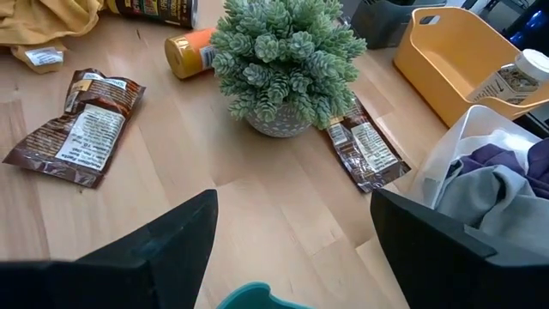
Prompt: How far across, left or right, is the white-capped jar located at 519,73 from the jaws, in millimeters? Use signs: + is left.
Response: -296

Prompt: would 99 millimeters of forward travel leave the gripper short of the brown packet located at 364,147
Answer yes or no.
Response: yes

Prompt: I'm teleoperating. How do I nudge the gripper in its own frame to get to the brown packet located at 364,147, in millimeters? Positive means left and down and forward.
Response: -102, 56, 229

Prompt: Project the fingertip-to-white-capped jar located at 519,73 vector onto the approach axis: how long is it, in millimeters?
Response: 264

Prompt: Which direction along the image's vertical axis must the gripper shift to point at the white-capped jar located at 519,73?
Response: up

